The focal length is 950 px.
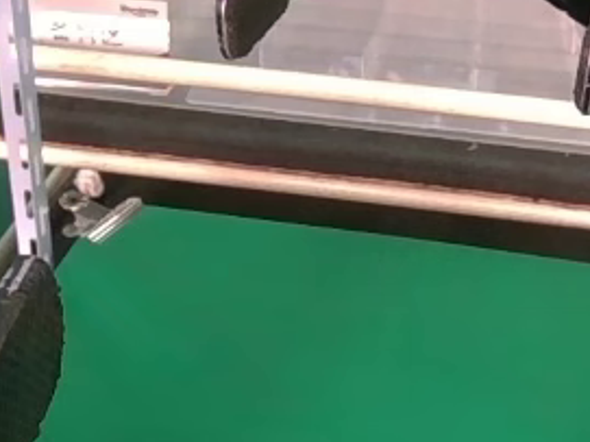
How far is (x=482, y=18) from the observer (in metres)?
1.247

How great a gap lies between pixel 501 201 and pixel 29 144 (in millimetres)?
491

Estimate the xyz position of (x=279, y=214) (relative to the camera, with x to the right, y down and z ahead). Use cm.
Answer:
(-1.6, -0.7, 104.5)

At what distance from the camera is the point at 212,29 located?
3.649ft

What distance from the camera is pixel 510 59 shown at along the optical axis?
1.141m

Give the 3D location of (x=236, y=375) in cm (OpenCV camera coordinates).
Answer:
(-4.1, 10.9, 66.8)

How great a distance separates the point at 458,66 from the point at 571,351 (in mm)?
504

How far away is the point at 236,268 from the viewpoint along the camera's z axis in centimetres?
77.2

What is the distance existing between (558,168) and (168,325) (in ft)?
1.565

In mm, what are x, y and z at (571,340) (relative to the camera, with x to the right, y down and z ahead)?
(209, 91, 710)

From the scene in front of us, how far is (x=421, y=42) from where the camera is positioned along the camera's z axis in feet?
3.850

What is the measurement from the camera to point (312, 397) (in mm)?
652

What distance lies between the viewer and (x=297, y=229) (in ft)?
2.706

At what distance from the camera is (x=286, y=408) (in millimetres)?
643

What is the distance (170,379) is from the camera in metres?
0.663
